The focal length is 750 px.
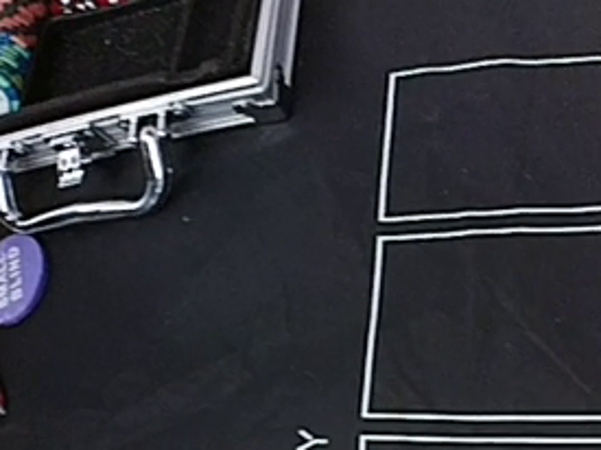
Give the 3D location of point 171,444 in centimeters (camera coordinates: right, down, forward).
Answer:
(-5.2, 8.5, 28.3)

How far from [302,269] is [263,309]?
2.2cm

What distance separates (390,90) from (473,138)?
0.045m

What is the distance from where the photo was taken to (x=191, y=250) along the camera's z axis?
31.8cm

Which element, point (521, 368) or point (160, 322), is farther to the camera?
point (160, 322)

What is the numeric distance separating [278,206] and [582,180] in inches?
4.82

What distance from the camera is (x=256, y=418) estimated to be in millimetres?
274

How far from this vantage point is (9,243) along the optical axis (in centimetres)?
36.2

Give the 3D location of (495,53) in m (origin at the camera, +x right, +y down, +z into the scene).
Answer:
(0.080, -0.074, 0.302)

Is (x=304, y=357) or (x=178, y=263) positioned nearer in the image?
(x=304, y=357)

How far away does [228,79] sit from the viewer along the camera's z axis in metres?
0.310

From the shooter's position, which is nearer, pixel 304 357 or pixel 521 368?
pixel 521 368

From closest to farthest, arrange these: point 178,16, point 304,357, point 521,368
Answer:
1. point 521,368
2. point 304,357
3. point 178,16

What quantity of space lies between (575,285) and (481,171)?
0.194ft

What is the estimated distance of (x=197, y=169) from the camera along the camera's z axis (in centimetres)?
33.5

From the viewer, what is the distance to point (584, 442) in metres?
0.224

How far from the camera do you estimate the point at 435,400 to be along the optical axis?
0.250 m

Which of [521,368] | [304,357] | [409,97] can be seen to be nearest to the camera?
[521,368]

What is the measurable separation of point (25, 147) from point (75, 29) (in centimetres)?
9.1

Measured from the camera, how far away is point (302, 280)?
291 millimetres

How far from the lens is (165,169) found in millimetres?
322

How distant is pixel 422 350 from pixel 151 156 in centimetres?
14.5

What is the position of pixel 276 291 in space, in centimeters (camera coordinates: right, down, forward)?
(-0.9, 2.6, 29.3)
